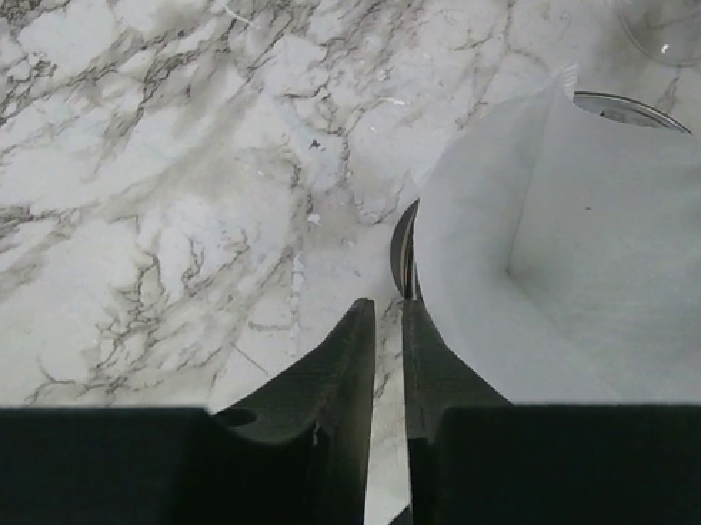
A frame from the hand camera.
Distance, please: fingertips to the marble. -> about 260 mm
